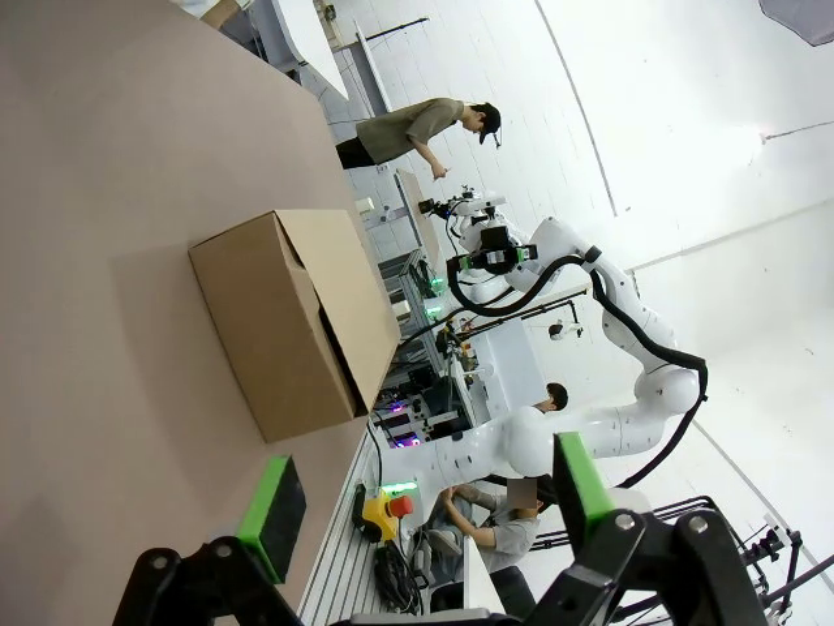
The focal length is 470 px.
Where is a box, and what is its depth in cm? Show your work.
Position in the image: (296, 299)
Opposite edges: (265, 214), (342, 420)
Size in pixels = √((342 − 265)² + (420 − 214)²) = 220 px
True size ≈ 17.5 cm
Depth = focal length × true size ÷ size in pixels = 470 × 17.5 ÷ 220 = 37.4 cm
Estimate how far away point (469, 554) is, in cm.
123.0
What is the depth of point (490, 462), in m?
0.945
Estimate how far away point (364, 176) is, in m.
3.925
